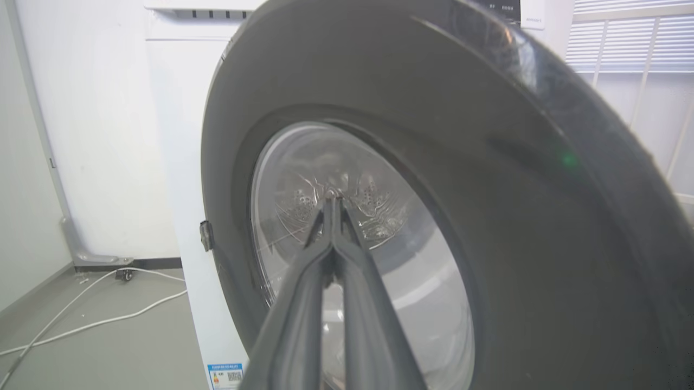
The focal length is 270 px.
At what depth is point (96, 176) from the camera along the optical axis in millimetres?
925

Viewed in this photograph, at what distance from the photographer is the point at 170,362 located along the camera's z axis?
684mm

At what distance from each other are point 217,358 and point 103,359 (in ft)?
1.480

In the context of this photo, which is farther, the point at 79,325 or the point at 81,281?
the point at 81,281

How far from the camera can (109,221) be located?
98.6 centimetres

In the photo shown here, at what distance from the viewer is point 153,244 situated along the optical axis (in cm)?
104.0

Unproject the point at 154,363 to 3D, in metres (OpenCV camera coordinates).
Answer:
(-0.501, 0.463, 0.676)

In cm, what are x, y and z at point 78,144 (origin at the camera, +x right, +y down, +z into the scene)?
(-91.9, -15.4, 87.9)

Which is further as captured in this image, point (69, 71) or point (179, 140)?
point (69, 71)

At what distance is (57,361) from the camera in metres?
0.664

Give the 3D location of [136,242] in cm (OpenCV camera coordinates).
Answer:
(-82.1, 21.2, 102.8)

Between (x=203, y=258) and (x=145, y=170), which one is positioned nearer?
(x=203, y=258)

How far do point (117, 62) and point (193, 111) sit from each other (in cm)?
73.3

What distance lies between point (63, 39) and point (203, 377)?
109.0 centimetres

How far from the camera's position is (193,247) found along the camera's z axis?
436 millimetres

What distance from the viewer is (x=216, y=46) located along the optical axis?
354 mm

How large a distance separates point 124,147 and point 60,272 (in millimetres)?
546

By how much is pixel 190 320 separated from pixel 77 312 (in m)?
0.405

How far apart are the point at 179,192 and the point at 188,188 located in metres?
0.017

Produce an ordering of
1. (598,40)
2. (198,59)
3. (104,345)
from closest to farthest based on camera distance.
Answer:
1. (198,59)
2. (104,345)
3. (598,40)

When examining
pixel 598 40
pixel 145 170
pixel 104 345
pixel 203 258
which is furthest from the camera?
pixel 598 40

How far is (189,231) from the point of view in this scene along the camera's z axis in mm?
427

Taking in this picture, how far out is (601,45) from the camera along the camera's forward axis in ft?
5.434
